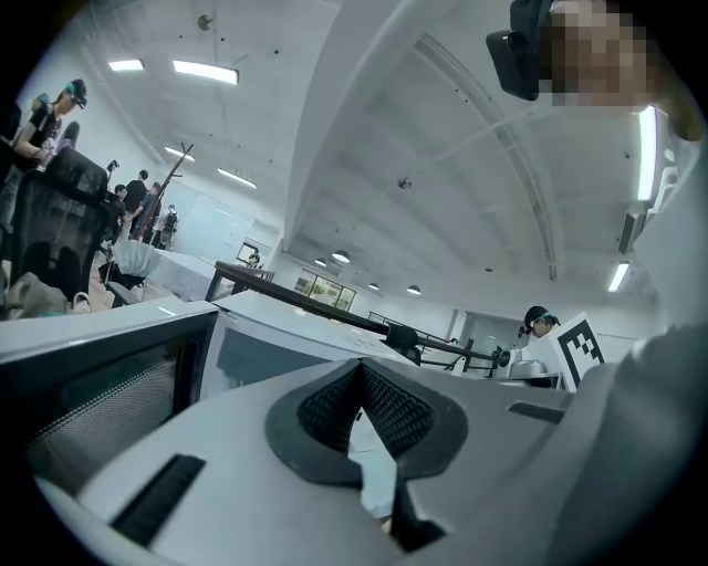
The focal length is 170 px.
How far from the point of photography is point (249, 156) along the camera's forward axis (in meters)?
3.07

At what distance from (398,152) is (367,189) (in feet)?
3.78

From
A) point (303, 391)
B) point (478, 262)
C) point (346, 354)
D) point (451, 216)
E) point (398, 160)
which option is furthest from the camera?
point (478, 262)

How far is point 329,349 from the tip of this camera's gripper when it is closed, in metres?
0.20

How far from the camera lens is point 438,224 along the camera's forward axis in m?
3.50

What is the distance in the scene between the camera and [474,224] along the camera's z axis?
3015mm

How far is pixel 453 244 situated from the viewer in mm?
3959

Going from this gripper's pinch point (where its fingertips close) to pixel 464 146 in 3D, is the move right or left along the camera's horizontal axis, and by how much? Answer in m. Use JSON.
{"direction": "right", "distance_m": 1.480}

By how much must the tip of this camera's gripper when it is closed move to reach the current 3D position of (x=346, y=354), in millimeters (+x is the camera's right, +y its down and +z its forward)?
(-24, 88, 195)

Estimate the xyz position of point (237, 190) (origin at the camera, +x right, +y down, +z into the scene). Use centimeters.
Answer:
(-323.9, -249.0, 371.3)

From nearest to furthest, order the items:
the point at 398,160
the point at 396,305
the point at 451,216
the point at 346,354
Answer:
the point at 346,354
the point at 398,160
the point at 451,216
the point at 396,305

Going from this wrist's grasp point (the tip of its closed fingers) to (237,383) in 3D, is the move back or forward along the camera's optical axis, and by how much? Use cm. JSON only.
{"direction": "forward", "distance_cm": 20.2}

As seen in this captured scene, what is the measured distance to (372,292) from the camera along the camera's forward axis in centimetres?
630.7

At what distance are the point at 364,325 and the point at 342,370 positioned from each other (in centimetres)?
111.6

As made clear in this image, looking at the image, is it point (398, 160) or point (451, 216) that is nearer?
point (398, 160)

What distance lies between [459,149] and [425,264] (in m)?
3.79

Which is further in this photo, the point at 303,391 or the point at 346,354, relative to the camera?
the point at 346,354

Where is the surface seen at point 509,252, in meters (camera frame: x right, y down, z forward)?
(3.756, -0.687, 3.176)

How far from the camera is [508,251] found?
316.7cm

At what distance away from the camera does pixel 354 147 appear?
2.39 meters

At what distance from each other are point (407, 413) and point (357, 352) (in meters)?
0.26

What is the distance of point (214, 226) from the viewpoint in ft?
11.23

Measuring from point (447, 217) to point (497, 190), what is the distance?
1.20 meters

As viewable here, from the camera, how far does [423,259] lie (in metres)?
5.08

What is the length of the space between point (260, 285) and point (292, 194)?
1704 mm

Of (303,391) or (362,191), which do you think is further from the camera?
(362,191)

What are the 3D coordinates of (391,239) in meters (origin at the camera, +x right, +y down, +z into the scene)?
(1.051, -1.209, 4.714)
